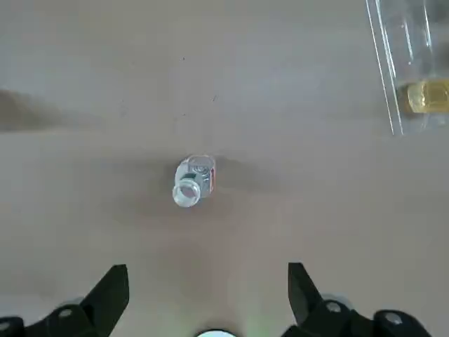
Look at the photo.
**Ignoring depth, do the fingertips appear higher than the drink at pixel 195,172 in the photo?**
nope

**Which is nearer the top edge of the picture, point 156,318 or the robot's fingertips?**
the robot's fingertips

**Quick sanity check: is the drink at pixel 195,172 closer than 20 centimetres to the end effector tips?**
nope

